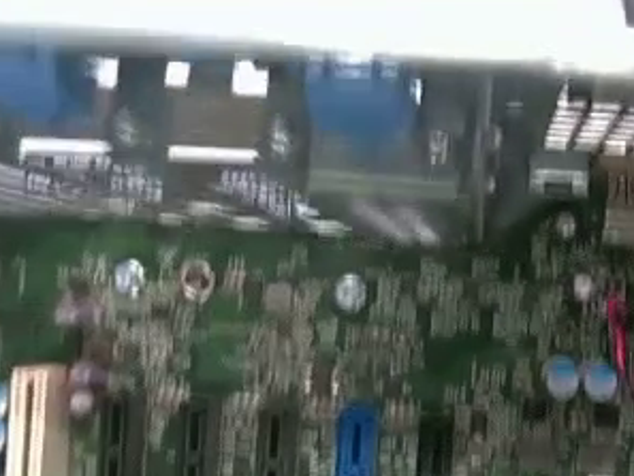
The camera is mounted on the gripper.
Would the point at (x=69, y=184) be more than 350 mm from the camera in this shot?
no
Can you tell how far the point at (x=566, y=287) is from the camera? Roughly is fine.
209 mm
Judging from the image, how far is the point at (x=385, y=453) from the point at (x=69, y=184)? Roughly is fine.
106 mm
